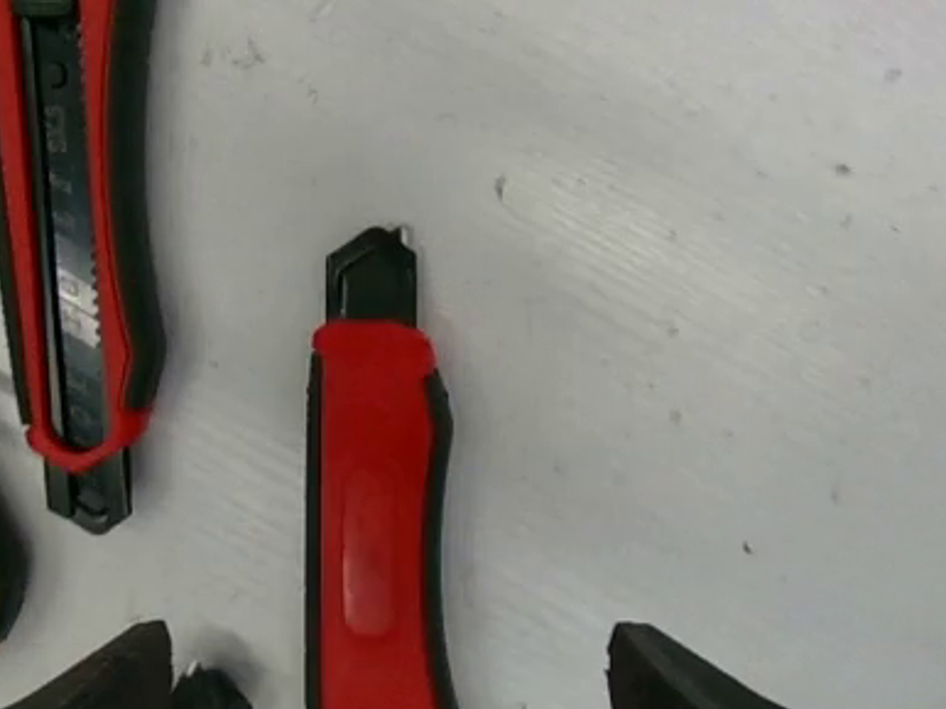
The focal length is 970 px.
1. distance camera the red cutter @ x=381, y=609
approximately 22.1 cm
